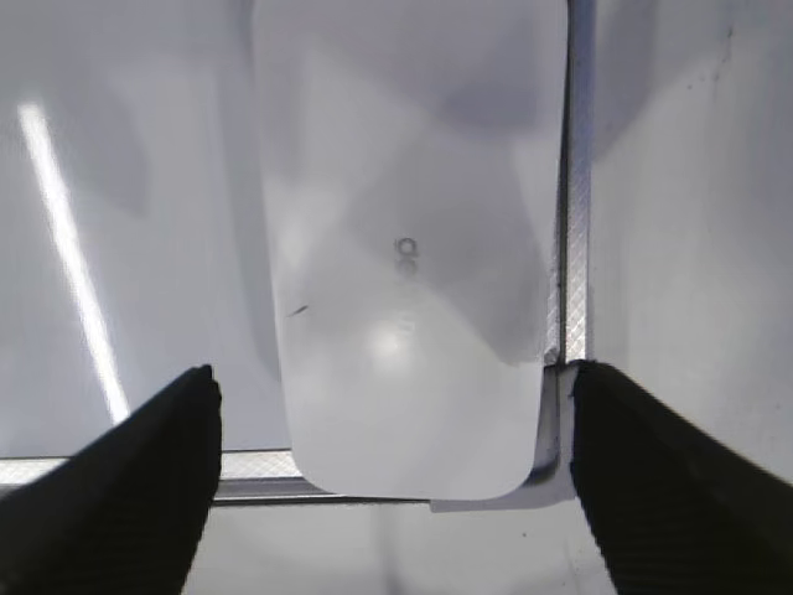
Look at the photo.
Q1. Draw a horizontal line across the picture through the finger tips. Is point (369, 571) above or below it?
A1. Point (369, 571) appears below the finger tips in the picture.

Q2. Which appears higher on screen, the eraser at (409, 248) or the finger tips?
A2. In the photo, the eraser at (409, 248) appears higher than the finger tips.

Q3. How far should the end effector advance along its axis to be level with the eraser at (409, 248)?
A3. 1 inch from the fingertips.

